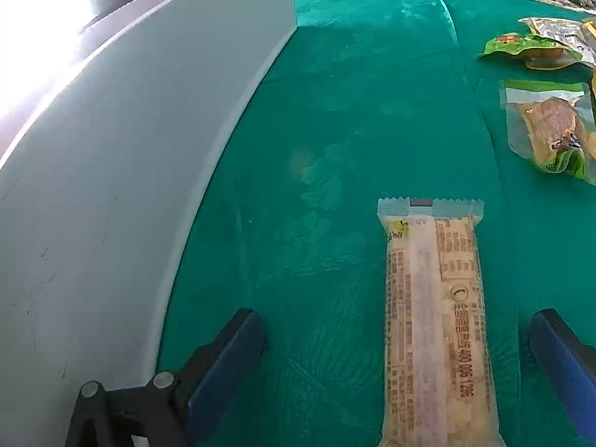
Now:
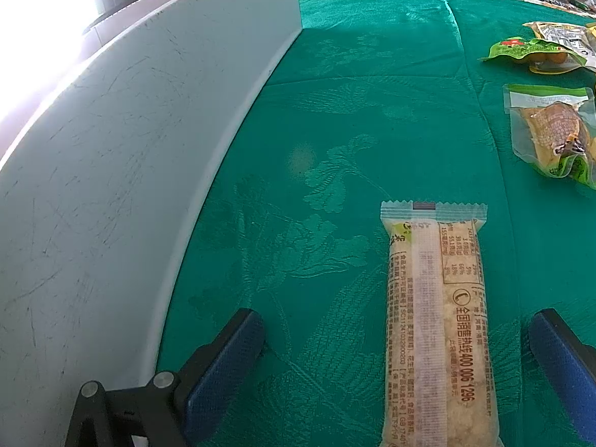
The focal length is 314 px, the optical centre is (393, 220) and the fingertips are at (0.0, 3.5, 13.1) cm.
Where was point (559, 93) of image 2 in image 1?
[555, 88]
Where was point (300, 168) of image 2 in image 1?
[297, 165]
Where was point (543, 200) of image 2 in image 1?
[540, 196]
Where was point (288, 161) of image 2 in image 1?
[285, 159]
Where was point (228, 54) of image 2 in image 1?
[226, 50]
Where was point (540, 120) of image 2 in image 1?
[536, 116]
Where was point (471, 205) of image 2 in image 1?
[468, 201]
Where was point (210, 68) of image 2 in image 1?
[209, 64]
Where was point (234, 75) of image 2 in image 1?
[232, 71]
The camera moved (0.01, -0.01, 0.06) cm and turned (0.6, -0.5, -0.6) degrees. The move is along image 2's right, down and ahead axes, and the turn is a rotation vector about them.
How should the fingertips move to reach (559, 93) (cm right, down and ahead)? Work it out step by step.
In image 1: (555, 88)
Lens distortion: too large to triangulate
Depth ≈ 19.9 cm
Right of the camera ≈ 12.6 cm
Down from the camera ≈ -9.7 cm
From the fingertips = (right, down, depth) - fingertips = (12.6, -9.7, 19.9) - (0.0, 3.5, 13.1) = (12.6, -13.2, 6.8) cm
Between the fingers? no
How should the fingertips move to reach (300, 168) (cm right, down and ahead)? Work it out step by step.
In image 1: (297, 165)
Lens distortion: small
Corrected for the turn = (297, 165) rotated by (-0.6, 0.5, 0.6) degrees = (301, 168)
Shift in x = 301 - 300 = 1 px, too small to triangulate
Depth ≈ 16.2 cm
Right of the camera ≈ -5.0 cm
Down from the camera ≈ -2.8 cm
From the fingertips = (right, down, depth) - fingertips = (-5.0, -2.8, 16.2) - (0.0, 3.5, 13.1) = (-5.0, -6.3, 3.1) cm
Between the fingers? no
